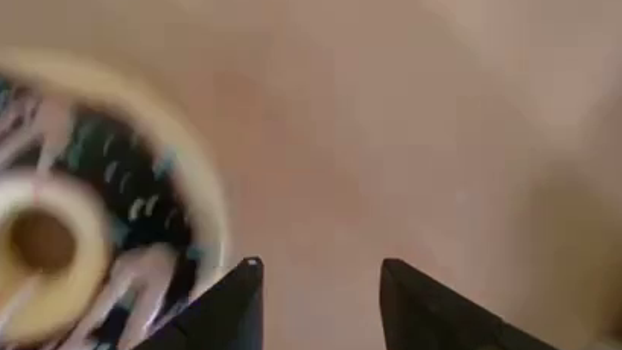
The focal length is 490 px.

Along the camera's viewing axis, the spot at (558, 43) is 14 cm out.
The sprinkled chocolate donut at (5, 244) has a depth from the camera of 10 cm.
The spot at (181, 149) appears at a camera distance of 11 cm.
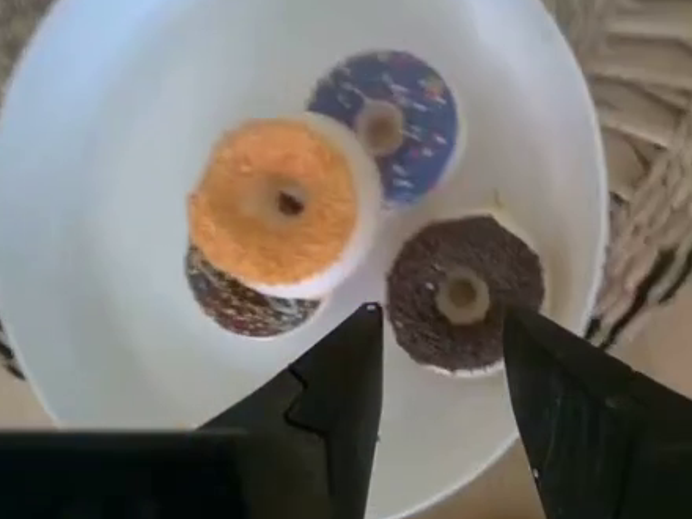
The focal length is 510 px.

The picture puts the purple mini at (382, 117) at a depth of 15 cm.
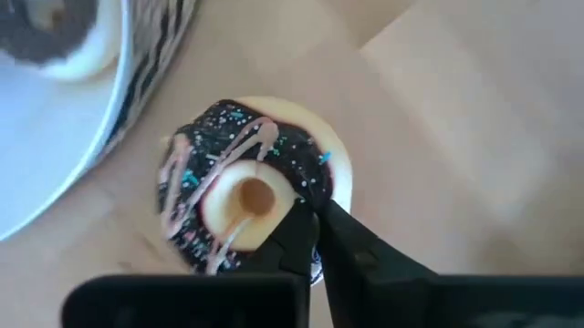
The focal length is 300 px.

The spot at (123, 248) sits 14 cm from the camera.
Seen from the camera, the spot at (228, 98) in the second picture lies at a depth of 18 cm.
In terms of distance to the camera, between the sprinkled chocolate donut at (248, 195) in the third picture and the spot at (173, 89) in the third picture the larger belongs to the spot at (173, 89) in the third picture.
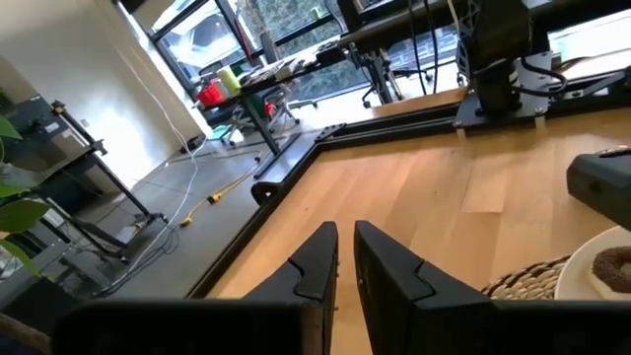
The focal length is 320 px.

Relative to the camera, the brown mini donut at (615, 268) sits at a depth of 24 cm.
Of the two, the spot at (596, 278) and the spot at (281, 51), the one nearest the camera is the spot at (596, 278).
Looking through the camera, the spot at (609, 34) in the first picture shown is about 14 cm away.
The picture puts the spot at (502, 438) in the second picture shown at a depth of 13 cm.
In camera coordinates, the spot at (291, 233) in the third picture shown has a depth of 7 cm.
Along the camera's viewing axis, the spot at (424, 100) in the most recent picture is 68 cm out.
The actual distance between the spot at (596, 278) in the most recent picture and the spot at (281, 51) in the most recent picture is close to 460 cm.
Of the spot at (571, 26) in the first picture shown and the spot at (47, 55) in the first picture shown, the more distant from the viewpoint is the spot at (571, 26) in the first picture shown.
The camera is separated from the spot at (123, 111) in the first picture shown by 10 cm.
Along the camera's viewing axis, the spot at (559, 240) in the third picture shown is 15 cm out.
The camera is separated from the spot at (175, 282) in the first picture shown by 10 cm.
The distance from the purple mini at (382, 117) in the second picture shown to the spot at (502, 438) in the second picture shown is 10 cm.
